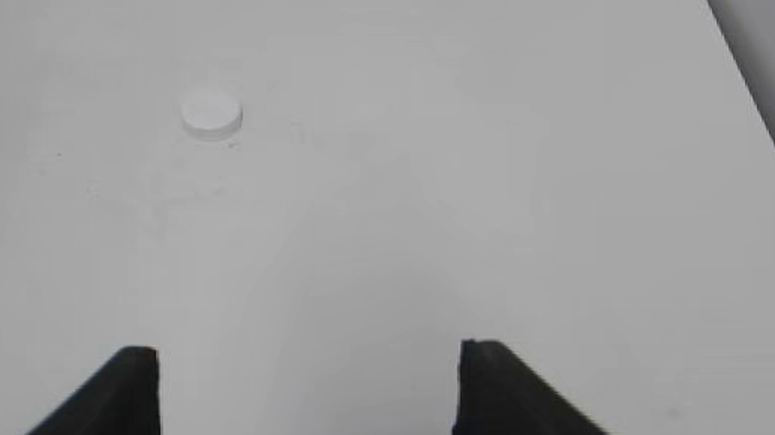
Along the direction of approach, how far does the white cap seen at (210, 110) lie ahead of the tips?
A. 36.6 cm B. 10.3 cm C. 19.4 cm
A
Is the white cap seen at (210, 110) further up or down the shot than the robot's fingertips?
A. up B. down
A
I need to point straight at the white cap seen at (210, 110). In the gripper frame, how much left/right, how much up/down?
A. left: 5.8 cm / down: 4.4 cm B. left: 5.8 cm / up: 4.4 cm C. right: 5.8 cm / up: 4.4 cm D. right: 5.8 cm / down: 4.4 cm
A
